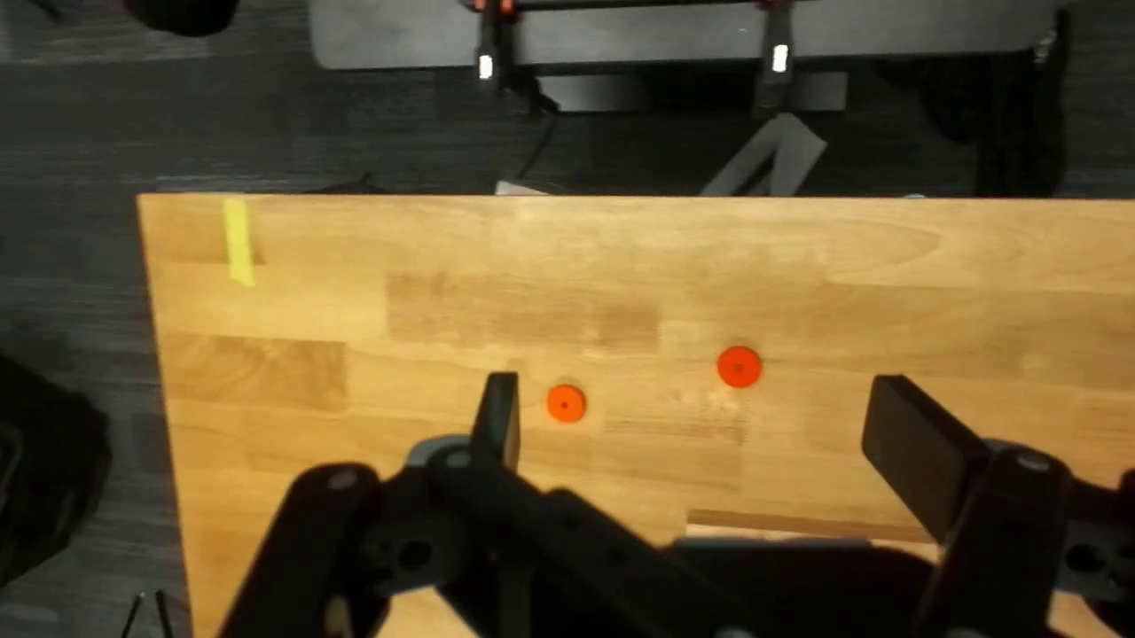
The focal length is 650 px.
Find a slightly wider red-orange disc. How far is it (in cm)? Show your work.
Pixel: (739, 367)
Endpoints: (716, 367), (762, 367)
Size in the image = 762 - 716 = 46 px
Actual size ≈ 3.9 cm
Depth = focal length · actual size / size in the image = 650 · 3.9 / 46 = 55.1 cm
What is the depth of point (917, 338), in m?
0.55
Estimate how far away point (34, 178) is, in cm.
161.9
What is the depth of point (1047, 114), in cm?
110.4
